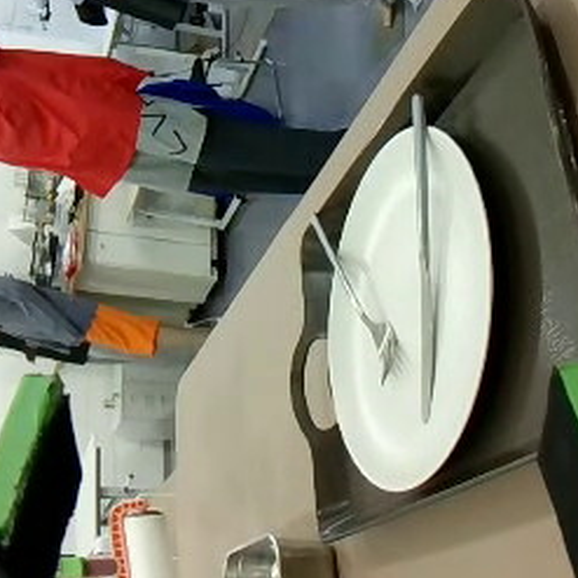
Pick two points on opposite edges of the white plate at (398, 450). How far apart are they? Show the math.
Physical size ≈ 25.5 cm
Edge pixels: (409, 129), (409, 487)
Apparent size = 487 − 129 = 358 px
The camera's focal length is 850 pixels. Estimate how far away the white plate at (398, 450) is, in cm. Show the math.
Distance = focal length × physical size / apparent size = 850 × 25.5 / 358 = 60.5 cm
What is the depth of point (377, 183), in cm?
66.0
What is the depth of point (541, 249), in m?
0.474
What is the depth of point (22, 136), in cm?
253.1
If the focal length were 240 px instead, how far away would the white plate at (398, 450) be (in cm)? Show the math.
Distance = focal length × physical size / apparent size = 240 × 25.5 / 358 = 17.1 cm
